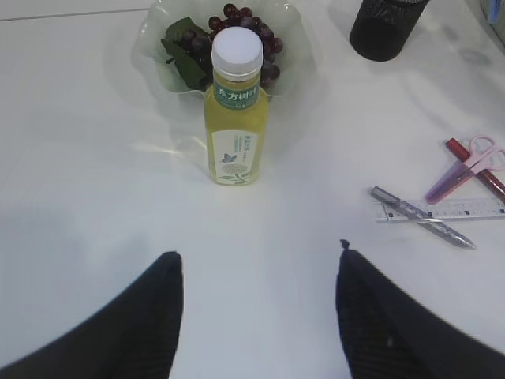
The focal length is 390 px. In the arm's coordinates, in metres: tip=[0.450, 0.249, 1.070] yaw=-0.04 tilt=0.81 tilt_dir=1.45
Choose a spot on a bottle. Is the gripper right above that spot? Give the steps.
Bottle: at (235, 99)
Going straight down, the gripper lands at: (229, 336)
Error right in the image: about -0.005 m
Error up in the image: about 0.178 m
Image right, in the arm's axes = (cos(yaw), sin(yaw)) = (cos(-0.04), sin(-0.04)) = (0.999, -0.040)
Image up, in the arm's axes = (-sin(yaw), cos(yaw)) = (0.040, 0.999)
Move = error right * image right + error up * image up = -0.005 * (0.999, -0.040) + 0.178 * (0.040, 0.999) = (0.002, 0.178) m
Target = tip + move = (0.450, 0.249) + (0.002, 0.178) = (0.452, 0.427) m
Distance to move = sqrt(0.002^2 + 0.178^2) = 0.178 m
Lined up (within 0.02 m)? 0.178 >= 0.02, so no
